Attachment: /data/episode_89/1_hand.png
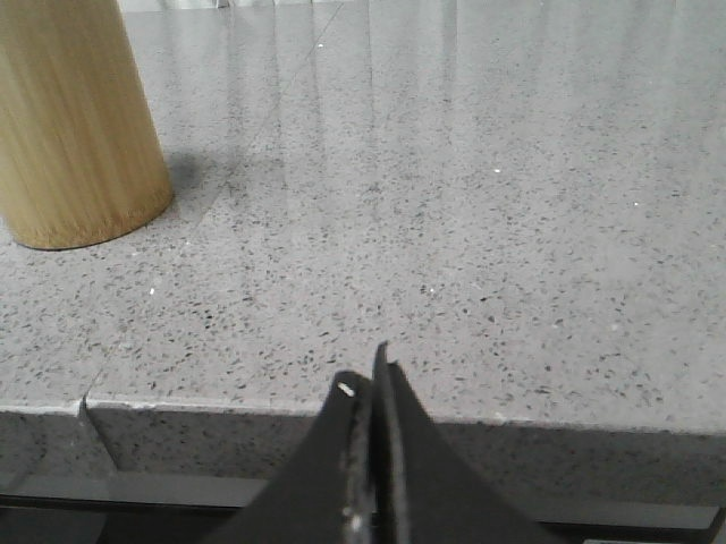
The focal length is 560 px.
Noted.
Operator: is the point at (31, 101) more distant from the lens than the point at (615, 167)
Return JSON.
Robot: {"value": false}
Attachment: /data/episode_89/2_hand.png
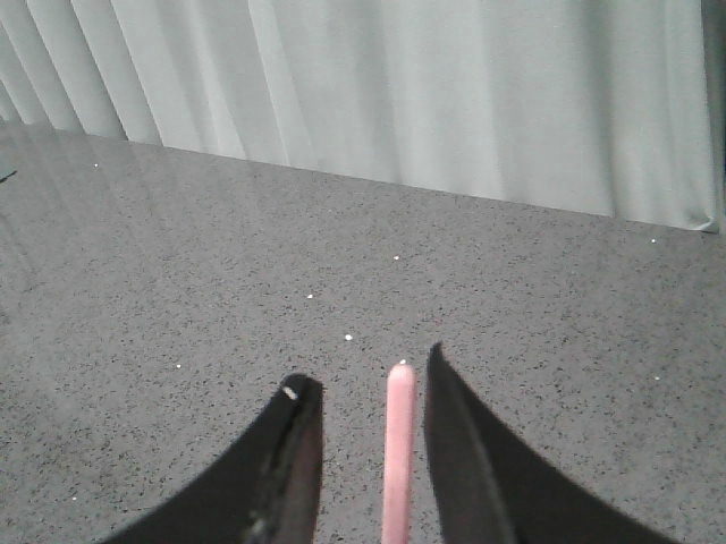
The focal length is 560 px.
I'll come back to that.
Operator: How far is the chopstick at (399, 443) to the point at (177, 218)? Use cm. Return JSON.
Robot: {"value_cm": 64.0}
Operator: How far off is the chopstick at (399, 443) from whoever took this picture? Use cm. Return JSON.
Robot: {"value_cm": 13.8}
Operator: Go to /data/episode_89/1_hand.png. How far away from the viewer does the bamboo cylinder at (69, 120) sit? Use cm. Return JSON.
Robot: {"value_cm": 23.3}
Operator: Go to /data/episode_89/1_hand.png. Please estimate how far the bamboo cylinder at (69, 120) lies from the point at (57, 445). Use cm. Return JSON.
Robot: {"value_cm": 12.9}
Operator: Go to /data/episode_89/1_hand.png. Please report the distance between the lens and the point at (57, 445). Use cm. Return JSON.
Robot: {"value_cm": 19.5}
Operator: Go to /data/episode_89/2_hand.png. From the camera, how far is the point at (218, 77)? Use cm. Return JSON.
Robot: {"value_cm": 79.0}
